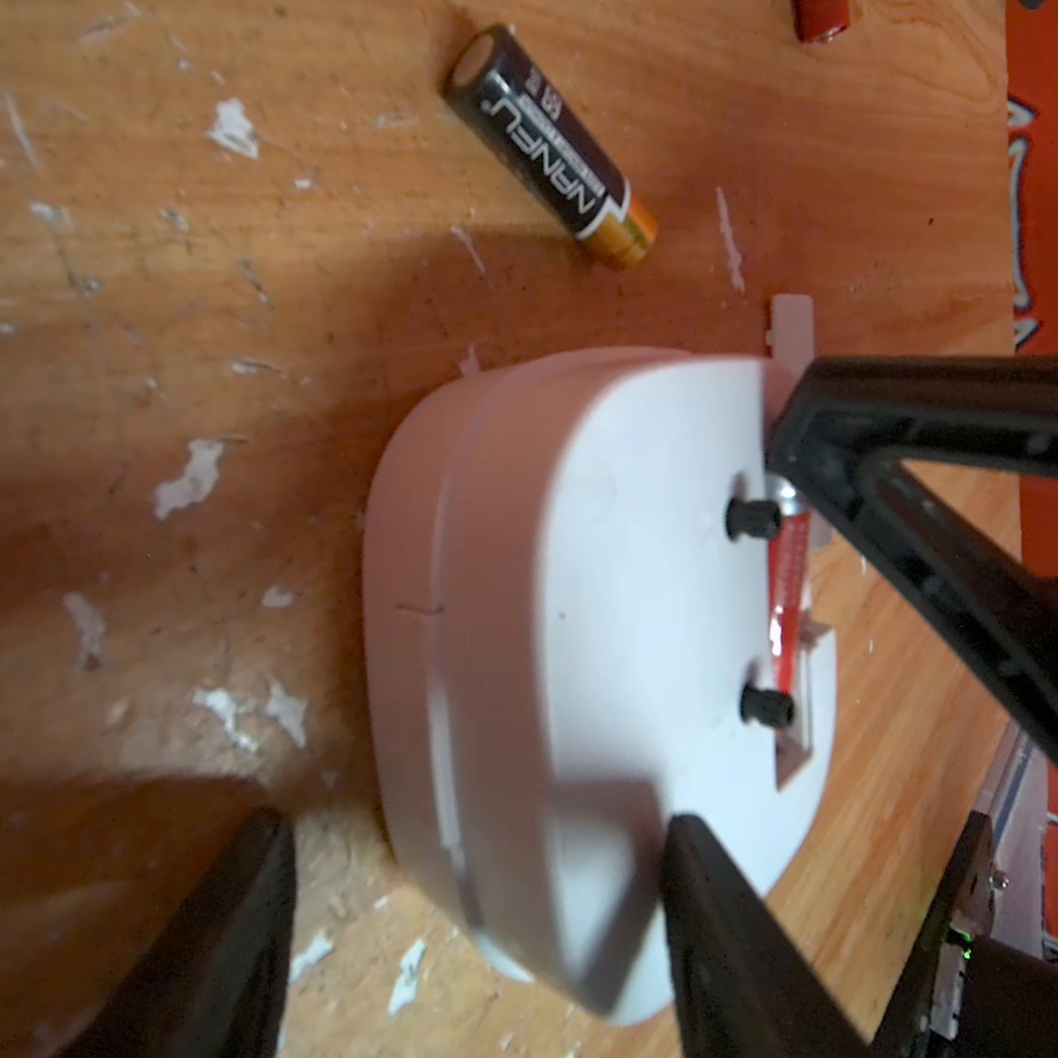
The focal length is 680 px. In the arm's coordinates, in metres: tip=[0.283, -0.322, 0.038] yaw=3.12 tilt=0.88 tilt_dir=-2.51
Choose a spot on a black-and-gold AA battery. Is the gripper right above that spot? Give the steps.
Black-and-gold AA battery: pixel (501, 94)
Where the gripper would land: (483, 849)
Gap right in the picture ≈ 0.012 m
Gap up in the picture ≈ 0.107 m
Picture right, in the arm's axes = (cos(yaw), sin(yaw)) = (cos(3.12), sin(3.12)) = (-1.000, 0.022)
Picture up, in the arm's axes = (-sin(yaw), cos(yaw)) = (-0.022, -1.000)
Move = gap right × picture right + gap up × picture up = 0.012 × (-1.000, 0.022) + 0.107 × (-0.022, -1.000) = (-0.014, -0.107) m
New position = tip + move = (0.283, -0.322) + (-0.014, -0.107) = (0.269, -0.429) m
Distance to move = √((-0.014)² + (-0.107)²) = 0.108 m
Lined up (within 0.02 m)? 0.108 ≥ 0.02, so no
